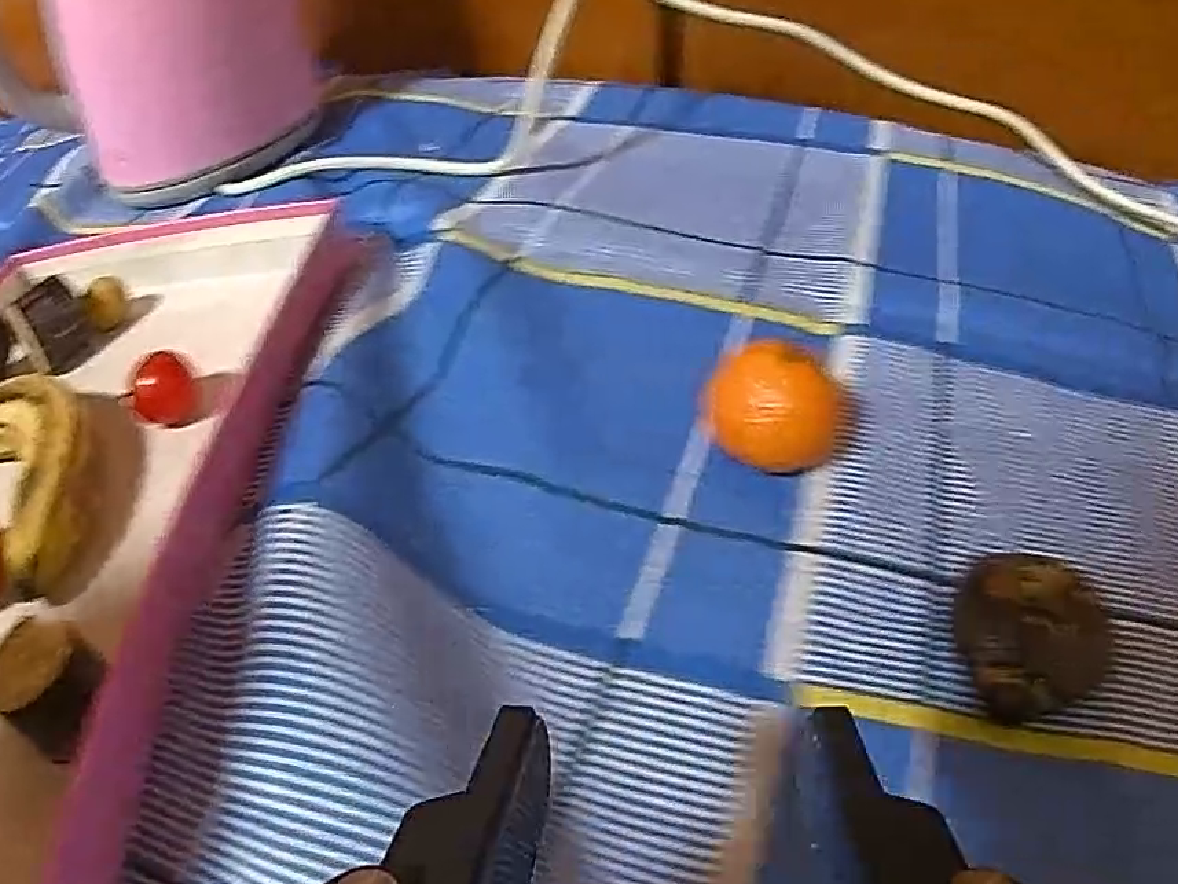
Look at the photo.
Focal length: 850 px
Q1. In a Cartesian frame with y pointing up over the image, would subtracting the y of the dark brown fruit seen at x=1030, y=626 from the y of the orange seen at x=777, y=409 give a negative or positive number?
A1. Positive.

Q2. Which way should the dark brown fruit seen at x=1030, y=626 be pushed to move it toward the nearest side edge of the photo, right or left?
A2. Right.

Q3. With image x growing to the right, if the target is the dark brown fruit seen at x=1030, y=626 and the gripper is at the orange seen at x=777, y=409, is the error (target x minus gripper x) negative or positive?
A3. Positive.

